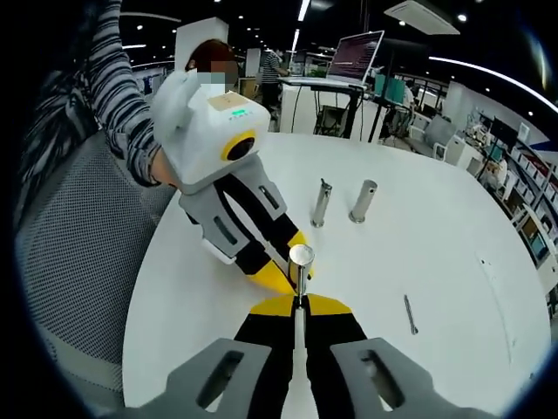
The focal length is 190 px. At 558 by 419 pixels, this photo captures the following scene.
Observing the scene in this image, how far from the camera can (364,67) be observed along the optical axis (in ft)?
1.387

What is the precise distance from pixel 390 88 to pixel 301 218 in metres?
1.761

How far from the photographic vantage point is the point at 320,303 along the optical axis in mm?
99

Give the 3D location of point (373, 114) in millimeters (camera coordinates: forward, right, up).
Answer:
(1679, 921, 1096)

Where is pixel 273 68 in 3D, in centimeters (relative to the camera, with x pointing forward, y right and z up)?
(241.2, -28.6, 246.9)

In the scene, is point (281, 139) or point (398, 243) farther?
point (281, 139)

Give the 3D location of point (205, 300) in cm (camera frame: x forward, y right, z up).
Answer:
(15.8, -8.6, -8.8)

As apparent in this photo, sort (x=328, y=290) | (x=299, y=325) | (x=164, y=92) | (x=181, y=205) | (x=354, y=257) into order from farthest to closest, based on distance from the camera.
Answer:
1. (x=354, y=257)
2. (x=328, y=290)
3. (x=299, y=325)
4. (x=181, y=205)
5. (x=164, y=92)

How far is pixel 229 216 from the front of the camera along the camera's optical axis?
0.142 m

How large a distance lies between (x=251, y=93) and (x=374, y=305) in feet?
17.268

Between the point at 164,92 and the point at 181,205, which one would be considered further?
the point at 181,205

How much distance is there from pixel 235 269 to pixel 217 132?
147mm

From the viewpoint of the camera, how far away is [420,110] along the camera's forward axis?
347.9 cm

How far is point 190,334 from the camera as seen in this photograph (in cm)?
12.9

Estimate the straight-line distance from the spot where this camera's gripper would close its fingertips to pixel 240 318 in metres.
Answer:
0.069

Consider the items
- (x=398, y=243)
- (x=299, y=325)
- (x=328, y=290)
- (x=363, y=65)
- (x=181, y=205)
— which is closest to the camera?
(x=181, y=205)

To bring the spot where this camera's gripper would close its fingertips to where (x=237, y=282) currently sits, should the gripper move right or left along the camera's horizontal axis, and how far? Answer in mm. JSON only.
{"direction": "left", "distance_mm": 59}

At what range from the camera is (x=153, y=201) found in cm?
24.5

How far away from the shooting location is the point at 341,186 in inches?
12.86

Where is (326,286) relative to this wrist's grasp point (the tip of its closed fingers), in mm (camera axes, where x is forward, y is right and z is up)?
(60, 35, -16)

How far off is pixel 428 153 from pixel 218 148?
2721 millimetres

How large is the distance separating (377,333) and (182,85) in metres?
0.260

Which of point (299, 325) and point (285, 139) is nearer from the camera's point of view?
point (299, 325)

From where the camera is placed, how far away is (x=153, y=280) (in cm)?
16.1

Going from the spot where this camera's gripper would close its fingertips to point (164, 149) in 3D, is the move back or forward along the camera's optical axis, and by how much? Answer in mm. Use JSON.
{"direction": "back", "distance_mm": 23}

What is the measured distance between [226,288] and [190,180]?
11.9 centimetres

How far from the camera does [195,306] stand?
152 millimetres
